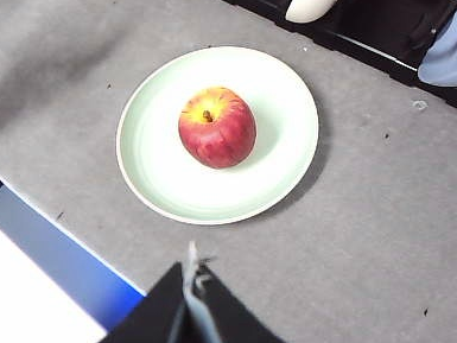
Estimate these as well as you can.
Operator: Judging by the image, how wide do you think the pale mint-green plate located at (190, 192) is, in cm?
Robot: 19.9 centimeters
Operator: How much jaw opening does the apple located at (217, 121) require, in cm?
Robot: 7.5 centimeters
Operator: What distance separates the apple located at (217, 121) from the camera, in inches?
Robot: 18.7 inches
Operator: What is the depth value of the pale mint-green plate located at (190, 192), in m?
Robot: 0.520 meters
